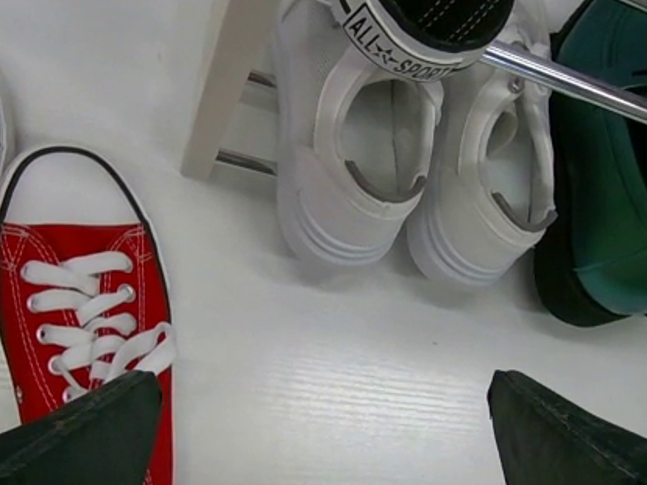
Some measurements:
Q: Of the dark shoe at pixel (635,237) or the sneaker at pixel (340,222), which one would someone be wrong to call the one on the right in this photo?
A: the sneaker
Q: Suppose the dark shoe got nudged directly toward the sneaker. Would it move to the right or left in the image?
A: left
